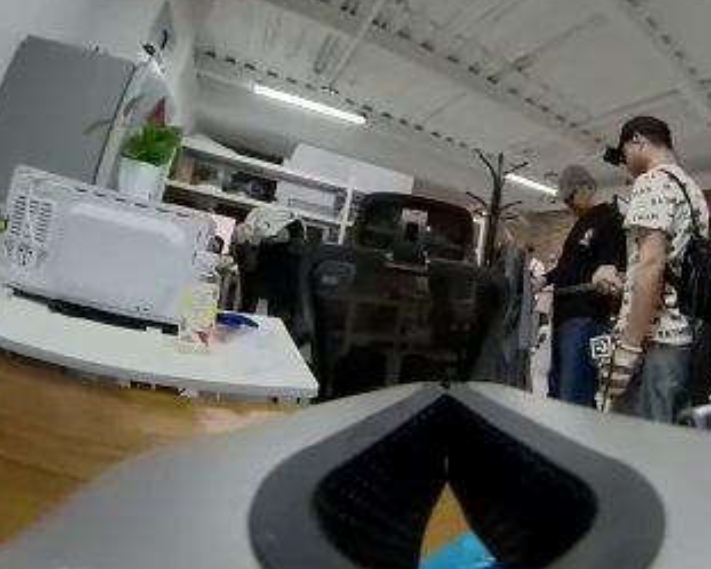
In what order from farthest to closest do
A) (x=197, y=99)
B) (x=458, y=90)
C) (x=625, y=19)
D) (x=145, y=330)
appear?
(x=197, y=99)
(x=458, y=90)
(x=625, y=19)
(x=145, y=330)

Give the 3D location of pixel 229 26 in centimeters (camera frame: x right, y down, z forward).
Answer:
(-125.8, -223.9, 257.1)

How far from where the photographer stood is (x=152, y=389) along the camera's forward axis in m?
0.499

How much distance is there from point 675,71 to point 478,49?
1.540 metres

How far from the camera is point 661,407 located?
2.615 ft

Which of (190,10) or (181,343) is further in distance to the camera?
(190,10)

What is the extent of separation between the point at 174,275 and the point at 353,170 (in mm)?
3593

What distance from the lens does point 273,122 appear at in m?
3.862

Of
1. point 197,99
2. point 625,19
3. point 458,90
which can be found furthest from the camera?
point 197,99

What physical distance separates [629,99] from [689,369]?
2769 millimetres

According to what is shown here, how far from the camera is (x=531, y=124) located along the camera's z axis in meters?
3.048

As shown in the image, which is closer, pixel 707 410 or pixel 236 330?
pixel 707 410

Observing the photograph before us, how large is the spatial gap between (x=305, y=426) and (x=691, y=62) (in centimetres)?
317.5

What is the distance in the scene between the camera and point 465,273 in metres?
0.762

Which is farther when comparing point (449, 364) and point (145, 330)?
point (449, 364)

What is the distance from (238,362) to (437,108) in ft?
11.560

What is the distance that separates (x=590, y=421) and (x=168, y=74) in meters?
2.648

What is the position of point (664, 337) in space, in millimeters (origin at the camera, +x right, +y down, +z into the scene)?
(906, 208, 796)

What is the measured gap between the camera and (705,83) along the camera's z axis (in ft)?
4.969

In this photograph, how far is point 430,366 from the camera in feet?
2.844

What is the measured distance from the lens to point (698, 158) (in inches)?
97.41

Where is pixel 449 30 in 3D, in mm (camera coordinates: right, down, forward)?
(644, -1912, 2083)

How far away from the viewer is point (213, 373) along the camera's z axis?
1.838ft
